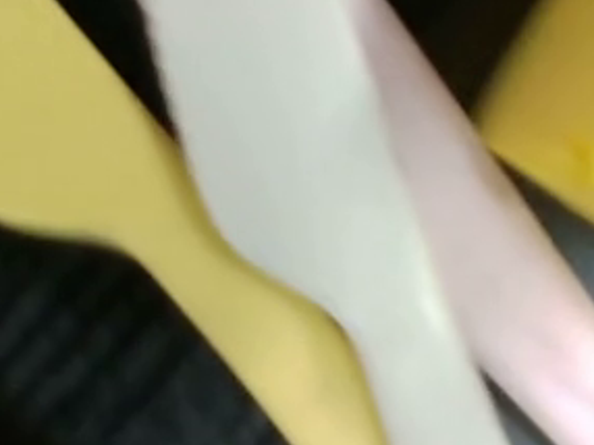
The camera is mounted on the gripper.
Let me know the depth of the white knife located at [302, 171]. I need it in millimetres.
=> It's roughly 133 millimetres from the lens.
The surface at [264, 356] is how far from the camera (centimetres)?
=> It's 14.1 centimetres away.
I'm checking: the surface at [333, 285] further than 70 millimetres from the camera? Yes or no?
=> yes
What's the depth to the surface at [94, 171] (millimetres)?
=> It's 135 millimetres away.
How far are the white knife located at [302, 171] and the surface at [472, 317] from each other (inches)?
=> Roughly 1.1 inches.
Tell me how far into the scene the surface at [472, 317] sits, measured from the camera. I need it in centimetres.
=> It's roughly 14.3 centimetres from the lens.
